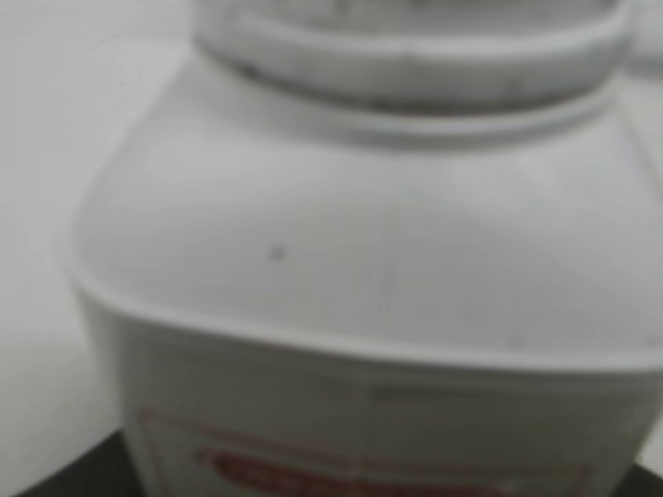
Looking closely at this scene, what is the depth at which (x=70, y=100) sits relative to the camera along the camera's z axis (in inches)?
9.22

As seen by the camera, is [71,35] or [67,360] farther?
[71,35]

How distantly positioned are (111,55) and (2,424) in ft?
0.654

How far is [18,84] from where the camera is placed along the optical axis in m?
0.240

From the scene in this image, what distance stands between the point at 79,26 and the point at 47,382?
223 mm

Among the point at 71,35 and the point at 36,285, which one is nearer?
the point at 36,285

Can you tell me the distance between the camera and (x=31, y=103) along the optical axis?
231mm

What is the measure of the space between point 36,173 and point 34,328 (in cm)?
7.5

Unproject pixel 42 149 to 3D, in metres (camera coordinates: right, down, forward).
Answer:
(-0.118, -0.034, 0.208)

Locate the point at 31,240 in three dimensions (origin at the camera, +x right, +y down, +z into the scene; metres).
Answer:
(-0.102, 0.002, 0.173)

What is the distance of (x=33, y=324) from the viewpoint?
15.1 centimetres

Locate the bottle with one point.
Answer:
[364, 259]

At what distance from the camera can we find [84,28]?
28.4 cm

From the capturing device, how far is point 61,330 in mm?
151

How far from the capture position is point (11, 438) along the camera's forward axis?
129mm

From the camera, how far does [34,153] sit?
0.206 meters

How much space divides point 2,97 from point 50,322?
136 millimetres
